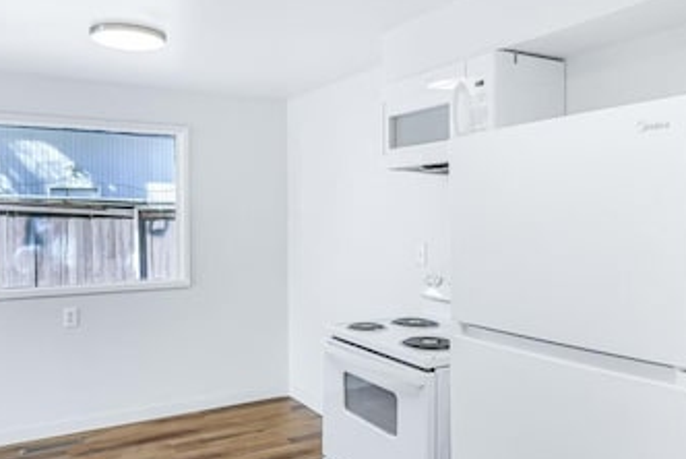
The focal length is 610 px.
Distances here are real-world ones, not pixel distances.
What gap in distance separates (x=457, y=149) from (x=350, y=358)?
1.12 metres

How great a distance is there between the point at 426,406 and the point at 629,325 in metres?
0.97

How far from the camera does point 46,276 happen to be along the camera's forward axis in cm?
385

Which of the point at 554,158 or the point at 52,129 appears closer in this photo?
the point at 554,158

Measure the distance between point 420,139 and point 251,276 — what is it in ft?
7.31

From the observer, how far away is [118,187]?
4077 mm

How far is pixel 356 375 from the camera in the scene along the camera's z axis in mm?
2568

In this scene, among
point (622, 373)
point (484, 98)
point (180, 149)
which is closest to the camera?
point (622, 373)

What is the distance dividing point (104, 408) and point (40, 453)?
1.59 ft

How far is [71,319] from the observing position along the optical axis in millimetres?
3850

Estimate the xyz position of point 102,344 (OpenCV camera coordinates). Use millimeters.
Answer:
(-1560, 740, 3959)

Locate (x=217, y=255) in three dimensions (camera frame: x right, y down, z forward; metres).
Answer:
(-0.89, 0.18, 4.36)

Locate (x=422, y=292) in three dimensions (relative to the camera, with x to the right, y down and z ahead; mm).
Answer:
(408, 322, 3153)

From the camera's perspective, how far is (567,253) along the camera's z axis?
1497mm

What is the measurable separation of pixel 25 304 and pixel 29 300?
1.3 inches

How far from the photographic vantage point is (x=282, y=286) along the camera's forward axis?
15.1 feet

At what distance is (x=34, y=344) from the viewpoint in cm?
375

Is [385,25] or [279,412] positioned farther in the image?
[279,412]

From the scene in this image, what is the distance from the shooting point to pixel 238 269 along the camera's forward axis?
4445 mm

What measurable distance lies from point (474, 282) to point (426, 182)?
1411 millimetres

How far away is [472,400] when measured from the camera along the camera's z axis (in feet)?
5.84

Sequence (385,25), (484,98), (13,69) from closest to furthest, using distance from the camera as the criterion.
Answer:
(484,98)
(385,25)
(13,69)
